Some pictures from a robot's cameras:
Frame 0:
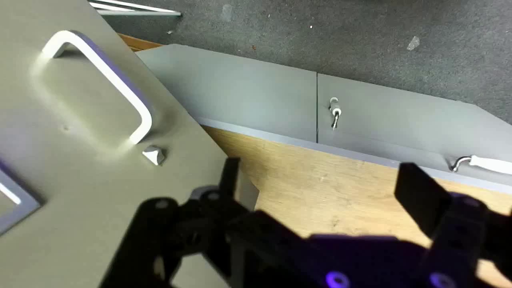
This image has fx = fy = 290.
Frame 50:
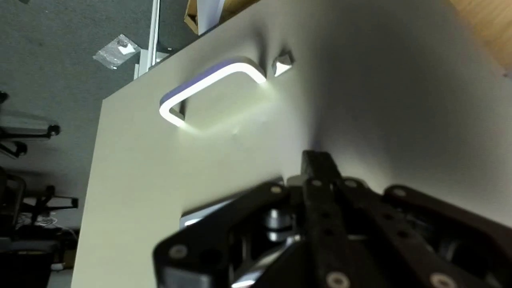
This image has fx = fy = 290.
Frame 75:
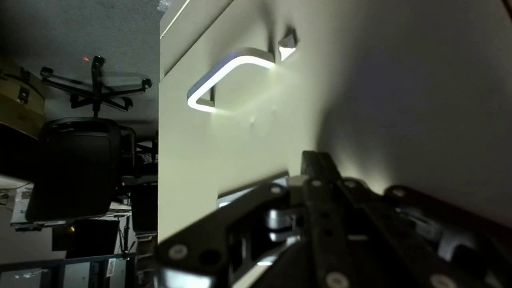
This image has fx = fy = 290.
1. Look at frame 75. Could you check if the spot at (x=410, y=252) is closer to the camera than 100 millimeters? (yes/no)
Yes
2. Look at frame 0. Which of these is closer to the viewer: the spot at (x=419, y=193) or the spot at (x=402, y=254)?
The spot at (x=402, y=254)
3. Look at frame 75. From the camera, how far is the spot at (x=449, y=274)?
70 millimeters
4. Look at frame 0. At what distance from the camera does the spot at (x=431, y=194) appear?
127 millimeters
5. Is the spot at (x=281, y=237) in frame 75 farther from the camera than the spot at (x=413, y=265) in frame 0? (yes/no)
Yes
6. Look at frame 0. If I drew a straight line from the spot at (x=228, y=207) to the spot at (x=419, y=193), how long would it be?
90 millimeters
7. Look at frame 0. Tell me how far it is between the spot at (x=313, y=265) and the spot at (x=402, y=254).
34 millimeters
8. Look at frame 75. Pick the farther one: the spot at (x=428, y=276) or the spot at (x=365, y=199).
The spot at (x=365, y=199)
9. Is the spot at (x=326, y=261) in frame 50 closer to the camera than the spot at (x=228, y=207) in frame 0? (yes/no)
Yes
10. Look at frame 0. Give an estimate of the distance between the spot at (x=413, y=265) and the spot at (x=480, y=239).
23 millimeters
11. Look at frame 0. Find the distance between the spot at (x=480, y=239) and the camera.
87 millimeters
